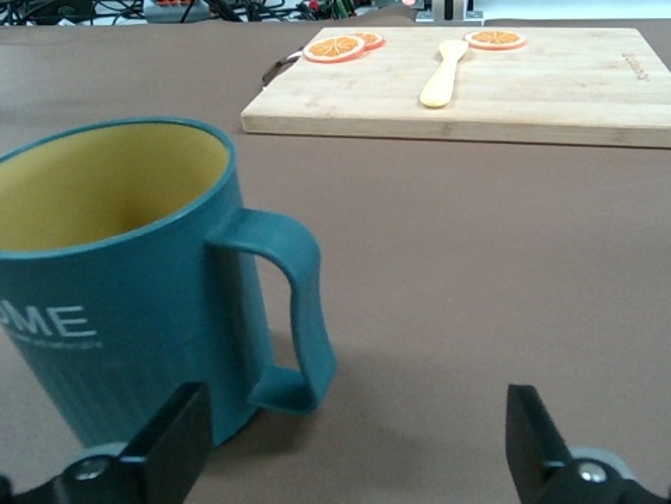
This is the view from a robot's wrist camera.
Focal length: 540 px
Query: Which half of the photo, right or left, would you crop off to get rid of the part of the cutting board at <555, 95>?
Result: Right.
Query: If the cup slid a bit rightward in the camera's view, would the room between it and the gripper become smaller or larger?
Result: Smaller.
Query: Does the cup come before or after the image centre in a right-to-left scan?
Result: After.
